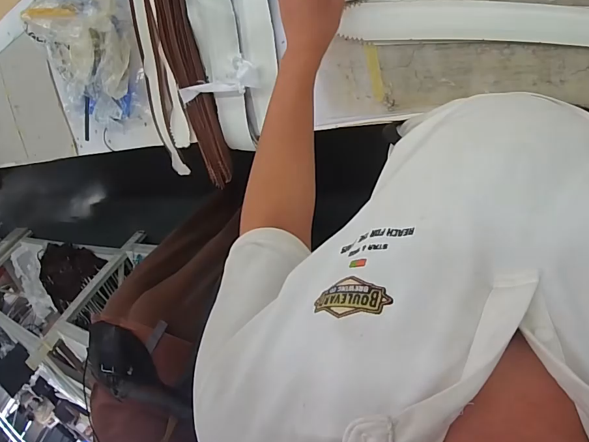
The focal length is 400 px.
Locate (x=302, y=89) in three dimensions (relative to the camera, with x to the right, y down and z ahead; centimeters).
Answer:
(0.6, -14.9, 44.8)

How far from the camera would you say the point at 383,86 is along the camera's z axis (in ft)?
1.811

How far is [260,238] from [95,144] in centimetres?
70.1

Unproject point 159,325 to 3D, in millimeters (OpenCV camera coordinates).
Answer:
(-352, 265, 952)

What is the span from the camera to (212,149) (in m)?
0.681

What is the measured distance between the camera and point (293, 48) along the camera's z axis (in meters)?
0.442

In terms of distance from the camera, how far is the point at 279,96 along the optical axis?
455 mm

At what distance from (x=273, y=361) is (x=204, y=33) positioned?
0.519 m

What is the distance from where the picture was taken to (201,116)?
651 mm

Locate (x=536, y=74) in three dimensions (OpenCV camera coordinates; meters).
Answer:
(0.326, -0.197, 0.450)

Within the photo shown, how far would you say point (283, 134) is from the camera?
0.450 metres

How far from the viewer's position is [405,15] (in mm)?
475

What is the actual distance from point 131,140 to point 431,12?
2.163 feet

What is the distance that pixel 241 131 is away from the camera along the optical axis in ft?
2.191

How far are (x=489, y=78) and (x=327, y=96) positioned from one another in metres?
0.246

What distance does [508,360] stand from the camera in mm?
183
